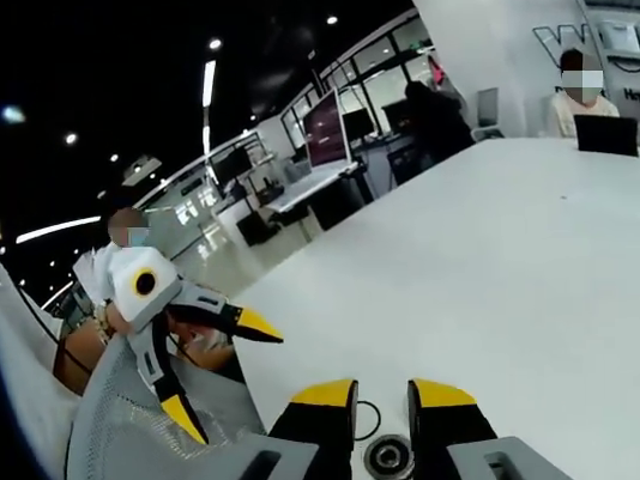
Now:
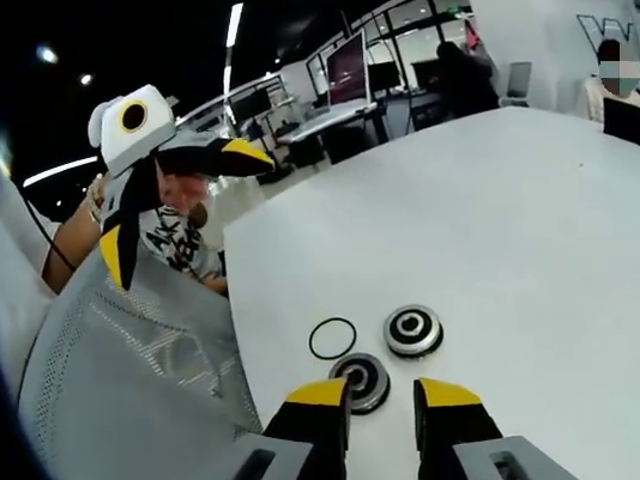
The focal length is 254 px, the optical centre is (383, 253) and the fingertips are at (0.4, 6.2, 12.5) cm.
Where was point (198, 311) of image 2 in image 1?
[218, 402]
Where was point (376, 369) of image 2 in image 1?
[407, 448]
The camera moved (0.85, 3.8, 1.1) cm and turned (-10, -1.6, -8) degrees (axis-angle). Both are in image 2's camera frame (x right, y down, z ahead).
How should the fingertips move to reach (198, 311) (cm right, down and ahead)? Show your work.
In image 1: (218, 402)
Lens distortion: too large to triangulate
Estimated depth ≈ 23.5 cm
Right of the camera ≈ -21.8 cm
Down from the camera ≈ 6.9 cm
Offset = (right, down, depth) - fingertips = (-21.8, 6.9, 23.5) - (0.4, 6.2, 12.5) = (-22.2, 0.7, 11.0) cm
Between the fingers? no
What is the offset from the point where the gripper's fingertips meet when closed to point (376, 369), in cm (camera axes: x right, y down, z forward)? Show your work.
In image 1: (407, 448)
Lens distortion: too large to triangulate
Estimated depth ≈ 15.6 cm
Right of the camera ≈ -0.4 cm
Down from the camera ≈ 7.7 cm
Offset = (right, down, depth) - fingertips = (-0.4, 7.7, 15.6) - (0.4, 6.2, 12.5) = (-0.8, 1.5, 3.1) cm
Between the fingers? no
